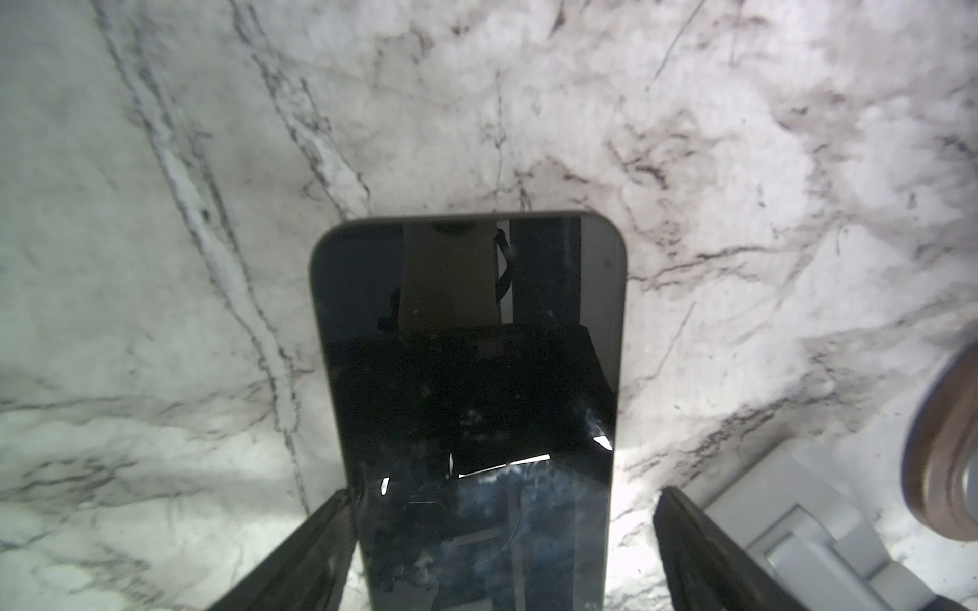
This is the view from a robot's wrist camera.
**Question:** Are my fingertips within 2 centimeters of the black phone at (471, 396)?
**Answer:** Nope

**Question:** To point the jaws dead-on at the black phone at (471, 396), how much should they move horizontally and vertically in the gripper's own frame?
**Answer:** Left: 0.7 centimeters and up: 3.2 centimeters

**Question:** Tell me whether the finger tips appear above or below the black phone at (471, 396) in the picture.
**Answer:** Below

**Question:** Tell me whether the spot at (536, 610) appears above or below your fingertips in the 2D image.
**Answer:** Below

